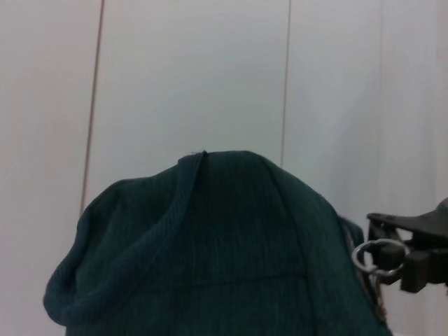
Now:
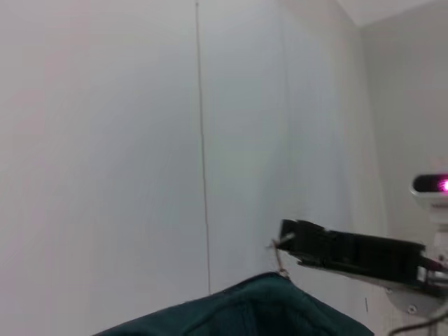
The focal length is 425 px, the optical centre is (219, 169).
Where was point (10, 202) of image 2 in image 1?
[118, 115]
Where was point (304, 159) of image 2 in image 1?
[389, 105]
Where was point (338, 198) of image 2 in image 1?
[422, 149]
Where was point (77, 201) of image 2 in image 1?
[170, 121]
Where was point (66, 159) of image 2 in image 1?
[163, 83]
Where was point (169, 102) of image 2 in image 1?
[258, 37]
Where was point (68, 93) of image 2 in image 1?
[168, 23]
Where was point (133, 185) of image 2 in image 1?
[218, 112]
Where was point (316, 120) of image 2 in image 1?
[409, 65]
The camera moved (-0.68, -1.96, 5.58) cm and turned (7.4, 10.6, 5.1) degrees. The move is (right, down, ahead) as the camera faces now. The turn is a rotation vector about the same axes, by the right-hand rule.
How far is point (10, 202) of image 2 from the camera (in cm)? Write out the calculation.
Match in image 1: (118, 115)
Lens distortion: small
With the camera's turn undone = (118, 115) rotated by (-7.4, -10.6, -5.1) degrees = (29, 182)
Disparity in y = 182 − 202 = -20 px
Pixels from centre = 182 − 169 = 13 px
Depth = (focal length × move down − pixels from centre × move ahead) / disparity = (425 × (-1.96) − 13 × 5.58) / (-20) = (-833 − 72.54) / (-20) = -905.54 / (-20) = 45.3 cm
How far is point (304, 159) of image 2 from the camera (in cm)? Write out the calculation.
Match in image 1: (389, 105)
Lens distortion: small
With the camera's turn undone = (389, 105) rotated by (-7.4, -10.6, -5.1) degrees = (298, 152)
Disparity in y = 152 − 159 = -7 px, too small to triangulate
Estimated depth ≈ 107.4 cm
